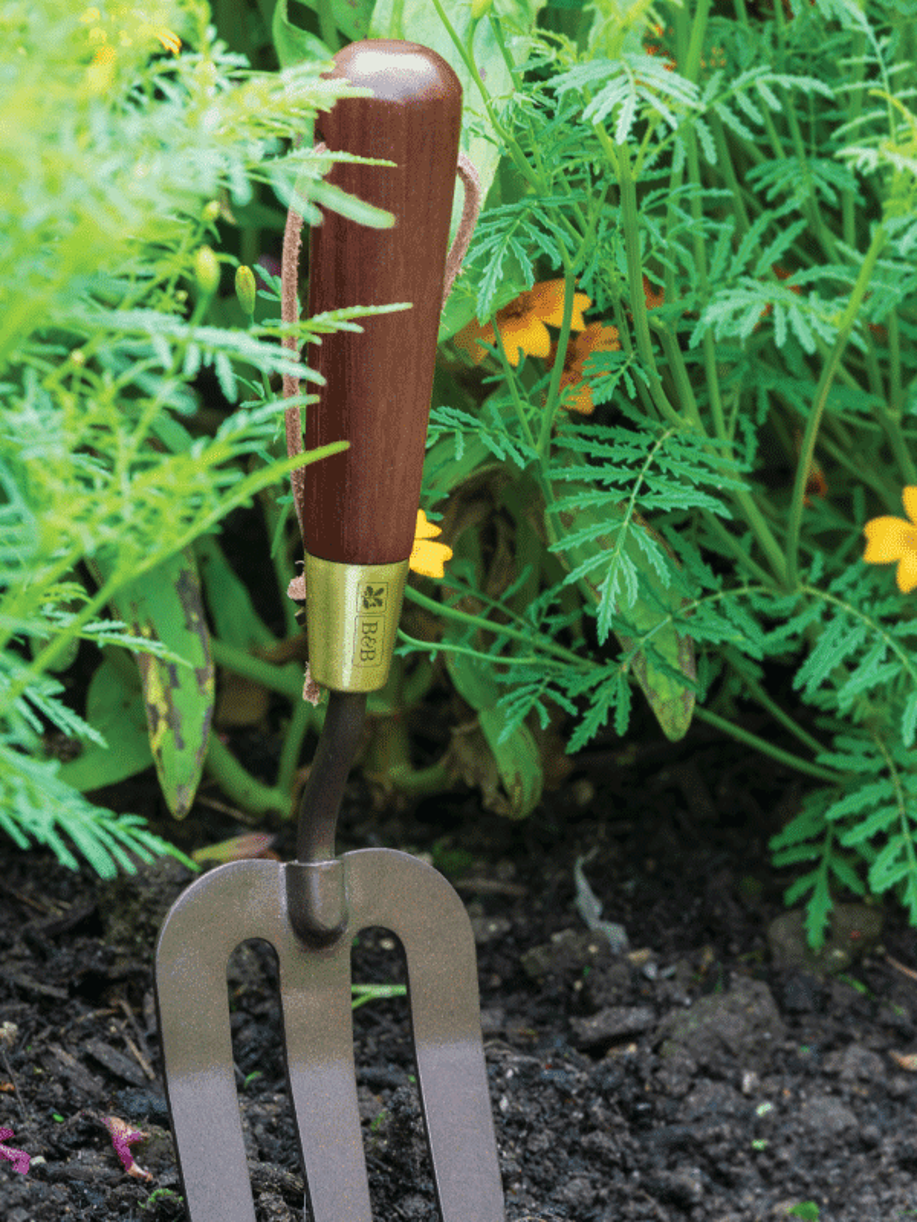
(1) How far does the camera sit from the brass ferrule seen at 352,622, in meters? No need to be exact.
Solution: around 0.41 m
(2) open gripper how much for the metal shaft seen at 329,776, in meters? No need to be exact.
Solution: around 0.01 m
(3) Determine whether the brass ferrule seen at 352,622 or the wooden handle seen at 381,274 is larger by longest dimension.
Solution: the wooden handle
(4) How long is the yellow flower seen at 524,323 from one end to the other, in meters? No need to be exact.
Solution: around 0.04 m
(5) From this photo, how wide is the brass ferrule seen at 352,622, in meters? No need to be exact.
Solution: around 0.02 m
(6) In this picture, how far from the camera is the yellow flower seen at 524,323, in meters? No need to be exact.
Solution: around 0.46 m
